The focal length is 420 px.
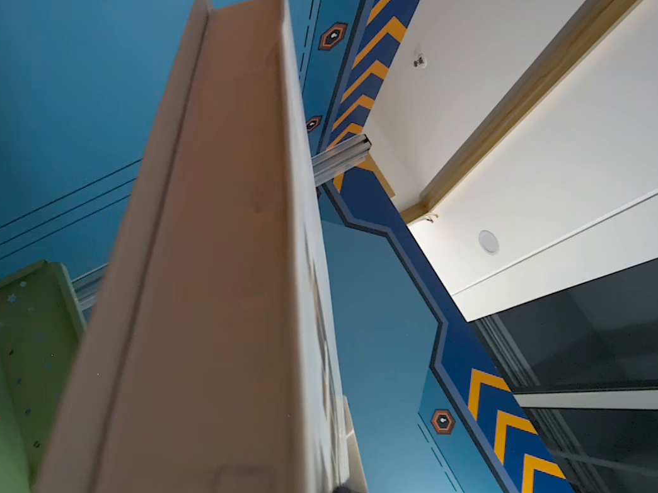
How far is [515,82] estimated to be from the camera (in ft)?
6.332

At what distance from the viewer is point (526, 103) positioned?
190.0cm

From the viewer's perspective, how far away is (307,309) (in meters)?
0.087

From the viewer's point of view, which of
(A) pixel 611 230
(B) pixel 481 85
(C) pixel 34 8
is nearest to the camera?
(C) pixel 34 8

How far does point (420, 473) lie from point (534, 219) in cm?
163.7

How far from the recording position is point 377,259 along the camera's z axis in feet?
2.972

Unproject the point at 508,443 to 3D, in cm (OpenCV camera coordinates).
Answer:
(32.5, 34.7, 84.2)

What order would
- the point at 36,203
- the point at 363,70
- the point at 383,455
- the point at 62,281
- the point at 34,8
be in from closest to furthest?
the point at 34,8, the point at 62,281, the point at 36,203, the point at 363,70, the point at 383,455

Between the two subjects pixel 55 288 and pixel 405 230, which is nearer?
pixel 55 288

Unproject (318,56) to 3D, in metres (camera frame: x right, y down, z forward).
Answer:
(-0.021, -0.251, 0.622)

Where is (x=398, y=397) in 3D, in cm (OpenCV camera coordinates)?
(12.3, 27.1, 82.6)

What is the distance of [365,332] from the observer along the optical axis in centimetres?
85.3

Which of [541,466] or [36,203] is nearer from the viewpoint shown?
[36,203]

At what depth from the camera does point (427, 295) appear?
90.2cm

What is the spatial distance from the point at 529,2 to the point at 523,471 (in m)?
1.561

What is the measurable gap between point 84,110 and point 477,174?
84.63 inches

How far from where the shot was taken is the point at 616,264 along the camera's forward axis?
75.47 inches

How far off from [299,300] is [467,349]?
867mm

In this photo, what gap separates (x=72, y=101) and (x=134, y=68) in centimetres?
7.3

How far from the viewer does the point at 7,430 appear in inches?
12.40

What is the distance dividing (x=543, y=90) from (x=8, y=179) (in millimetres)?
1877

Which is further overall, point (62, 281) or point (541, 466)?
point (541, 466)

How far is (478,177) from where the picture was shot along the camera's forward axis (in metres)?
2.333
